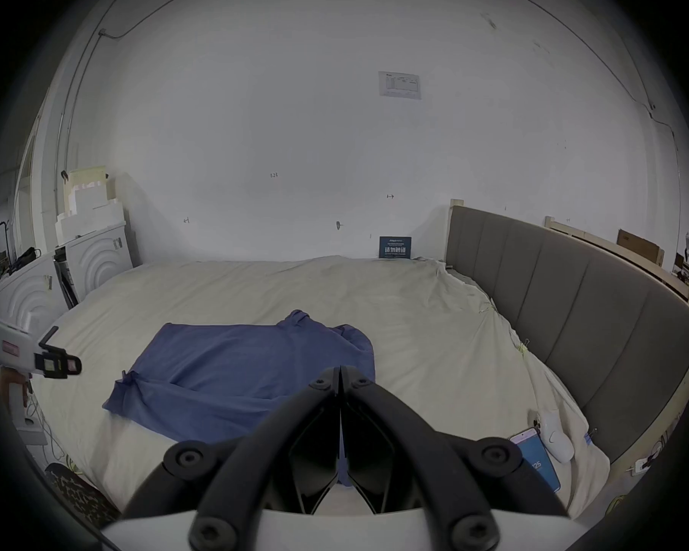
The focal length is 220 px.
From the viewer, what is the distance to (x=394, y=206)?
3.543 feet

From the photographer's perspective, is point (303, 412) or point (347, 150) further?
point (347, 150)

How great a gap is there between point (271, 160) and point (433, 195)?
0.883m

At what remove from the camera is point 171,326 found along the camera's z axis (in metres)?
0.520

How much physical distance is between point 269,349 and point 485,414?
48.8cm

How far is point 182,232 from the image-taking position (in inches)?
45.22

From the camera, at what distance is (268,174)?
40.45 inches

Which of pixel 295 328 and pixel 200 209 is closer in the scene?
pixel 295 328

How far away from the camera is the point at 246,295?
2.423ft

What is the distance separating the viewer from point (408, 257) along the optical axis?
46.38 inches

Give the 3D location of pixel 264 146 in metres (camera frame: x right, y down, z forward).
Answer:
(-0.428, -0.688, 0.968)

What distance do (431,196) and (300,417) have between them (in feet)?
3.922

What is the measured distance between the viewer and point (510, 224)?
525 mm

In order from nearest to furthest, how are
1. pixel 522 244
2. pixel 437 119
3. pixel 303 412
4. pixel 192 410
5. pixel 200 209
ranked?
pixel 303 412, pixel 192 410, pixel 522 244, pixel 437 119, pixel 200 209

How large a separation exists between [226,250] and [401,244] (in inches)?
40.78

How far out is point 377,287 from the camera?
2.557 feet

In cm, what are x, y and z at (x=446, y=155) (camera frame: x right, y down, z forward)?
(54.8, -64.2, 95.8)

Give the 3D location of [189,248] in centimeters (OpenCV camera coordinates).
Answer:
(-102.6, -18.0, 118.8)

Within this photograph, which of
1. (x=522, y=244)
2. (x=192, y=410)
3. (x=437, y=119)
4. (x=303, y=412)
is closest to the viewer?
(x=303, y=412)

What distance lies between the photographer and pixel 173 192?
1.047 m

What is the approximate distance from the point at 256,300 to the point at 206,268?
0.566 metres

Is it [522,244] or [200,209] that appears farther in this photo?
[200,209]

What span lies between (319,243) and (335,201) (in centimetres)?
24.2
